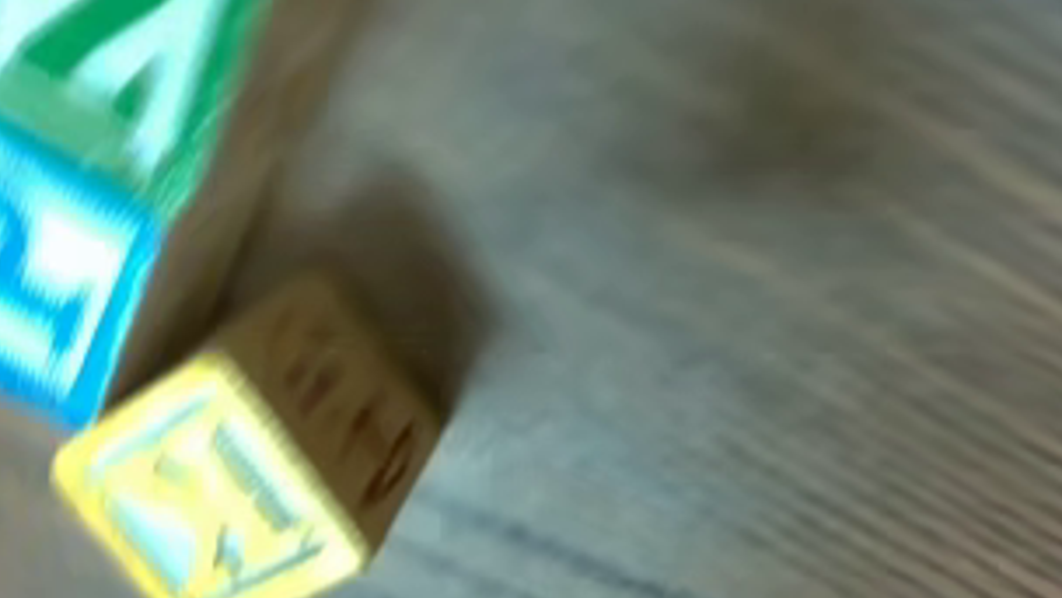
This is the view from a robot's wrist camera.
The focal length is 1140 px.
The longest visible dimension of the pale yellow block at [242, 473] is 4.0 cm.
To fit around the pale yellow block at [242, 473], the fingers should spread 2.9 cm.
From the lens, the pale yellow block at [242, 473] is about 12.4 cm away.
